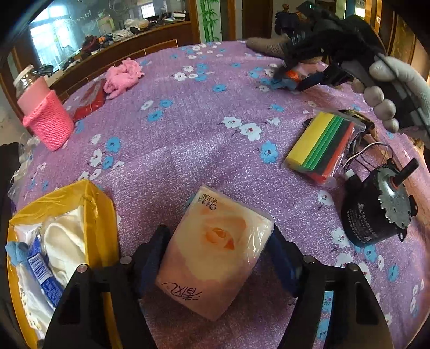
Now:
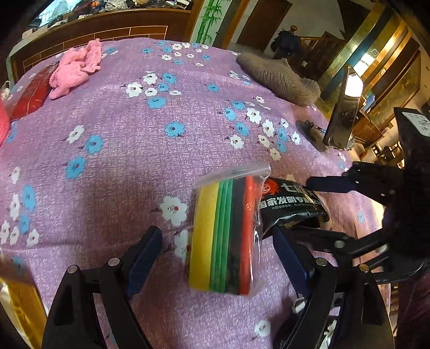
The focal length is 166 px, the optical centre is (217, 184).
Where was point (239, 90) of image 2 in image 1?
[255, 63]
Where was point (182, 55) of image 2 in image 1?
[203, 53]
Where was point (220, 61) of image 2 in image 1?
[234, 49]
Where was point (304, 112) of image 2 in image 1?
[314, 67]
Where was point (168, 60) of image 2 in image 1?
[194, 58]
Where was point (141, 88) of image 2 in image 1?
[185, 75]
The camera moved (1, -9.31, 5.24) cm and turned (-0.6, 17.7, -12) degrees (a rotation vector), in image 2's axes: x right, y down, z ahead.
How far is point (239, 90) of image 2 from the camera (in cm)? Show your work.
Same point in image 1: (255, 63)
Lens distortion: too large to triangulate
Depth ≈ 24.3 cm
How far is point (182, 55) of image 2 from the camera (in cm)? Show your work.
Same point in image 1: (203, 53)
Lens distortion: too large to triangulate
Depth ≈ 26.0 cm
